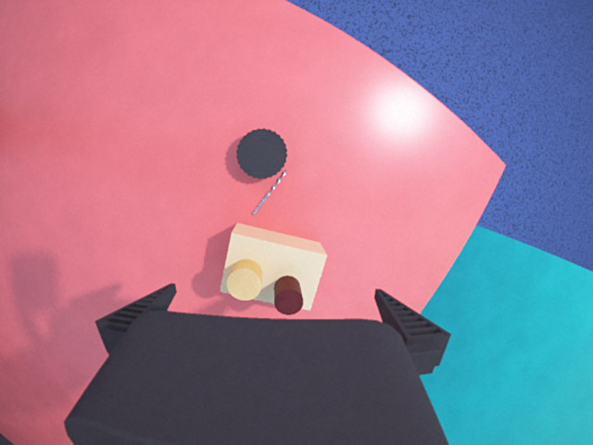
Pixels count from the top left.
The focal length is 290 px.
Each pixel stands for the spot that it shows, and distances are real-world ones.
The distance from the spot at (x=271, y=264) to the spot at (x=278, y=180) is 3 inches.
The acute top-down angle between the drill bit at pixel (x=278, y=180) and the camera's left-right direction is 53°.
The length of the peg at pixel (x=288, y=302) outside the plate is 1 inch.
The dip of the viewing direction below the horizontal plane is 77°.
